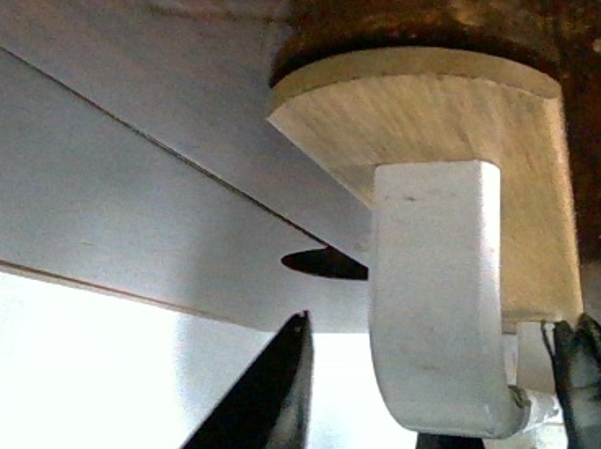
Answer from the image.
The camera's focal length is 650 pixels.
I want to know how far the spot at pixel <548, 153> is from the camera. 6.3 centimetres
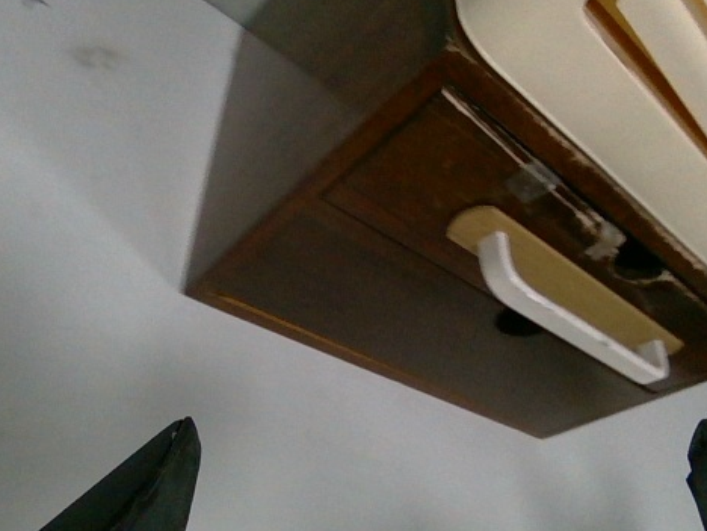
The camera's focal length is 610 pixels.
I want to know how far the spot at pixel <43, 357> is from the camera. 29.0 centimetres
